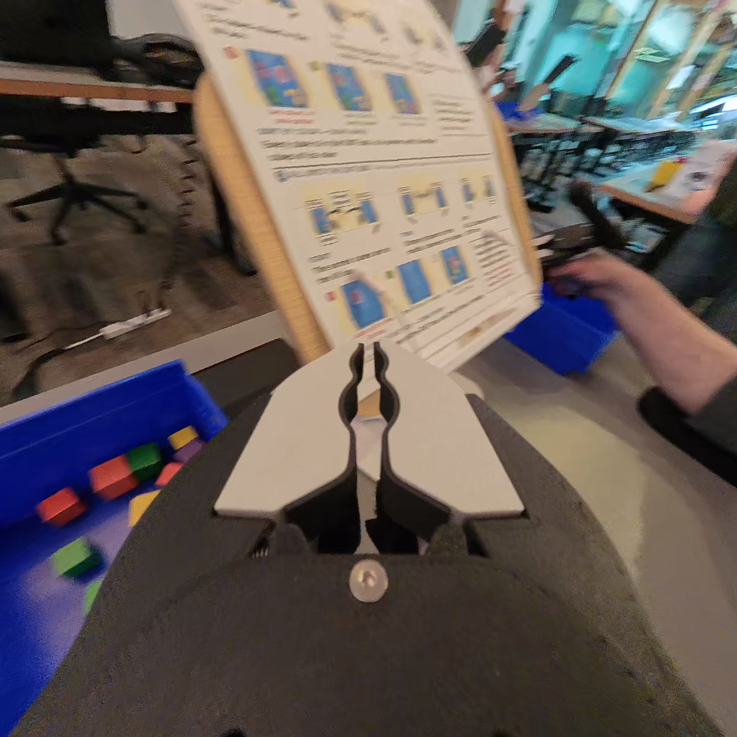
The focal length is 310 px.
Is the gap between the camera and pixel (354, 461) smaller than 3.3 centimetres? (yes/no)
No.
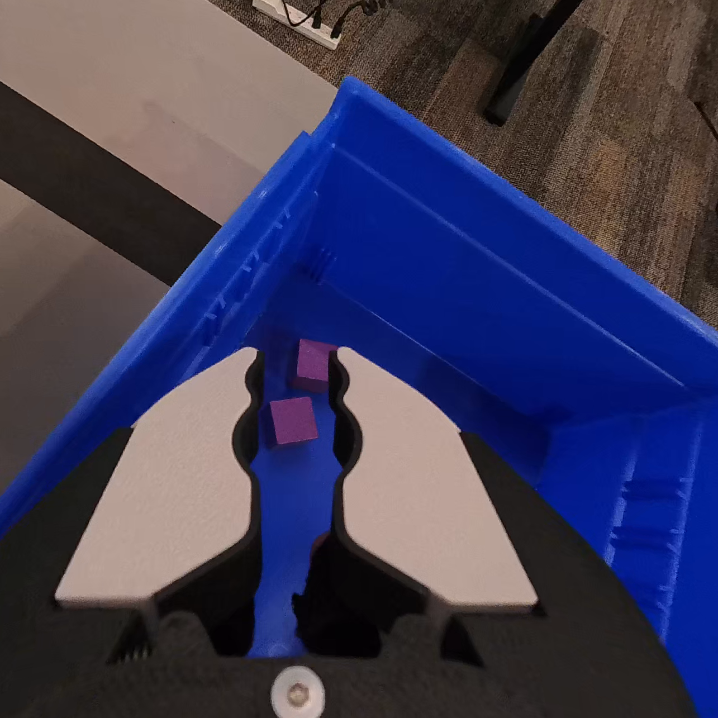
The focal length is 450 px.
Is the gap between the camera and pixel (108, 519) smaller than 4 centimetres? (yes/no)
No.
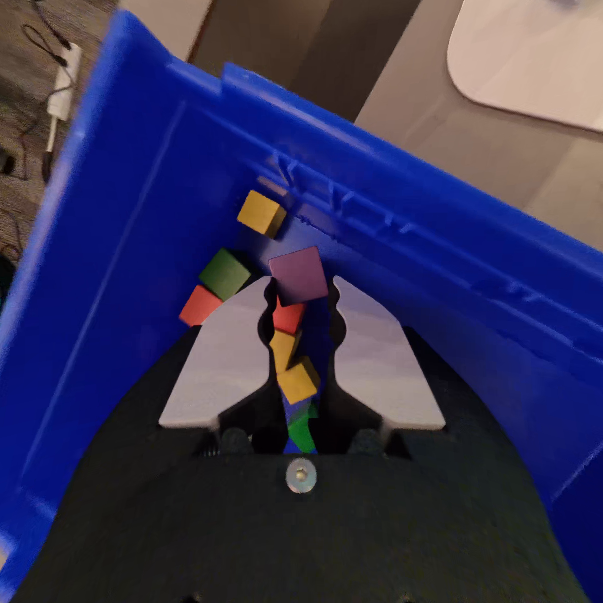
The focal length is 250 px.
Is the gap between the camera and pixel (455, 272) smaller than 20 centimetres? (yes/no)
Yes.
